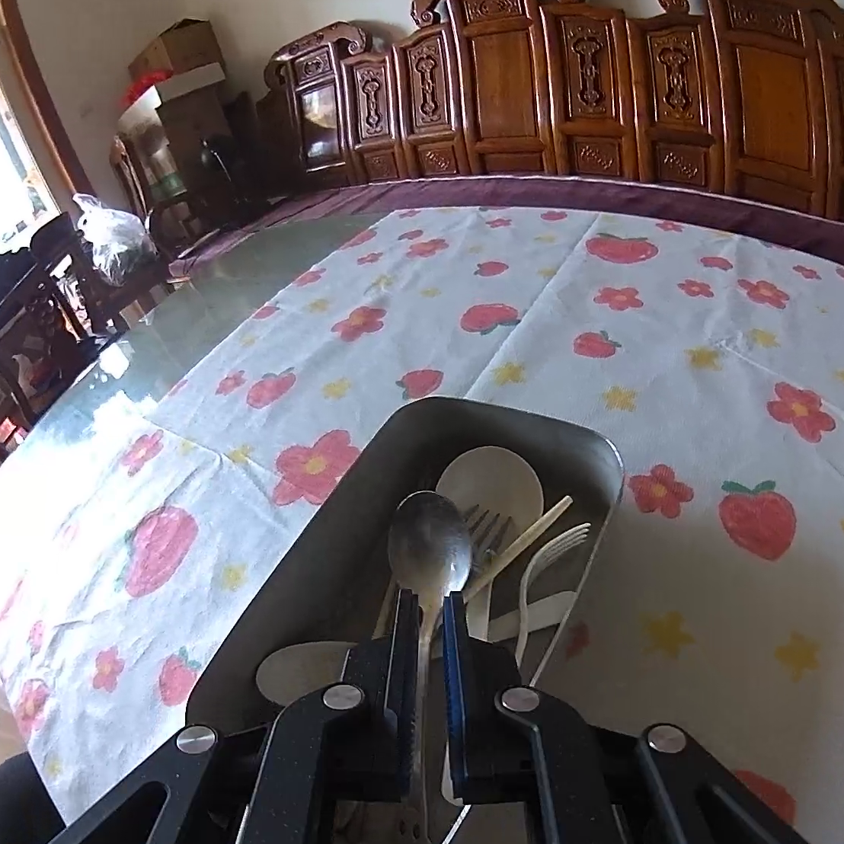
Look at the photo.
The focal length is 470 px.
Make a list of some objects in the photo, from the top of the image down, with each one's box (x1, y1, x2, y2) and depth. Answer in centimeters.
white plastic bag: [74, 193, 158, 286]; 131.1 cm
silver fork: [462, 504, 513, 574]; 22.7 cm

